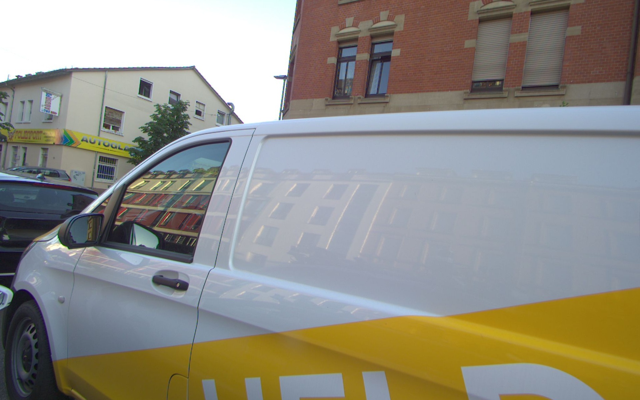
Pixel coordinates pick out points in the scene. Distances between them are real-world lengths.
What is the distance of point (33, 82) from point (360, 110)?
33.9 m

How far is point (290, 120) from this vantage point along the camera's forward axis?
1.43 meters

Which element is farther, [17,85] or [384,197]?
[17,85]

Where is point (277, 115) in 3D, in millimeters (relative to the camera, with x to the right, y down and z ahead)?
(-179, -368, 1344)

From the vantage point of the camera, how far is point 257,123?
54.8 inches

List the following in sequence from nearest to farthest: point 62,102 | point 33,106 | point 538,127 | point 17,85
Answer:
point 538,127, point 62,102, point 33,106, point 17,85

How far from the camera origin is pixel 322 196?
1.27 metres

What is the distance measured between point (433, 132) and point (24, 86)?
117ft

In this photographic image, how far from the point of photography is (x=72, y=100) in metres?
22.1

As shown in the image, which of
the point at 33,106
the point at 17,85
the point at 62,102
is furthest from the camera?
the point at 17,85

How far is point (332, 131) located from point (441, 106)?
1.69 feet

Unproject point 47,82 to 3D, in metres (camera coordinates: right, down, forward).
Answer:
(-19.87, -8.83, 23.85)

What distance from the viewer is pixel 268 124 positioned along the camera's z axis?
59.4 inches

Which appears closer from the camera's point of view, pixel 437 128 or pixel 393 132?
pixel 437 128

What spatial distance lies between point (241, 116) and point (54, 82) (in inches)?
1174

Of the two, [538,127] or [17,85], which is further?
[17,85]

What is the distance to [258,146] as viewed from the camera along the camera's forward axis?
1.49m

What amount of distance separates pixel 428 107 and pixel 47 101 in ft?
93.6

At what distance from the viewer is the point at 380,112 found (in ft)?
3.92

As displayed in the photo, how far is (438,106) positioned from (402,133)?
16cm

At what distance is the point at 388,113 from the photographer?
1208 millimetres

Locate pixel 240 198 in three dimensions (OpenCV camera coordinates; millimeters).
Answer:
(-369, -46, 1491)

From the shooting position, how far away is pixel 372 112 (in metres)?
1.22
